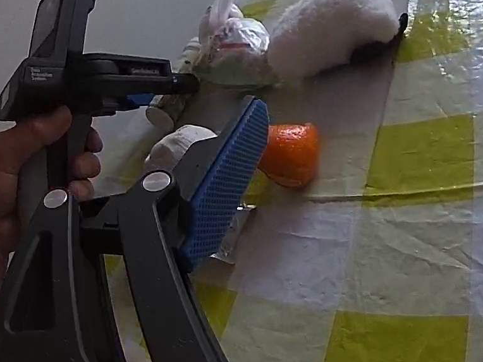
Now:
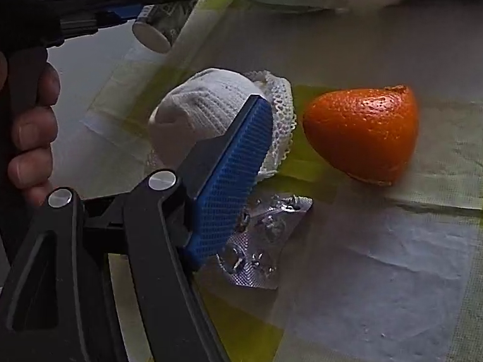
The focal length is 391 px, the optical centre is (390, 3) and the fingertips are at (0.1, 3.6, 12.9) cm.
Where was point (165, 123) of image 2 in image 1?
[156, 159]
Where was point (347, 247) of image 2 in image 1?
[278, 230]
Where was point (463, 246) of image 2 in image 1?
[350, 219]
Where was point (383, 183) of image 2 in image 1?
[295, 184]
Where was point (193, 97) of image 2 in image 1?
[175, 139]
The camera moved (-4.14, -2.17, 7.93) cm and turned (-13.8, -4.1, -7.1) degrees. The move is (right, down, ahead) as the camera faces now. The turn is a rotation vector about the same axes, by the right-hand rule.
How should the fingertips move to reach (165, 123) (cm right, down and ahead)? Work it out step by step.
Same point in image 1: (156, 159)
Lens distortion: too large to triangulate
Estimated depth ≈ 13.6 cm
Right of the camera ≈ -9.3 cm
Down from the camera ≈ 4.9 cm
From the fingertips = (right, down, depth) - fingertips = (-9.3, 4.9, 13.6) - (0.1, 3.6, 12.9) = (-9.4, 1.3, 0.7) cm
If I closed now, would that point be between the fingertips? no
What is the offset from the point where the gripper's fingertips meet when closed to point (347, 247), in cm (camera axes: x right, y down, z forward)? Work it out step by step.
Same point in image 1: (278, 230)
Lens distortion: significant, but it mostly cancels in the depth
Without the rotation = (278, 230) rotated by (13.8, 4.1, 7.1) degrees = (298, 103)
Shift in y = 103 - 247 = -144 px
Pixels from centre = 103 - 3 = 100 px
Depth = (focal length × move down - pixels from centre × move ahead) / shift = (391 × (-2.17) - 100 × 7.93) / (-144) = (-848.47 - 793) / (-144) = -1641.47 / (-144) = 11.4 cm
Right of the camera ≈ -1.5 cm
Down from the camera ≈ 8.3 cm
From the fingertips = (right, down, depth) - fingertips = (-1.5, 8.3, 11.4) - (0.1, 3.6, 12.9) = (-1.6, 4.7, -1.5) cm
If I closed now, would that point be between the fingertips? no
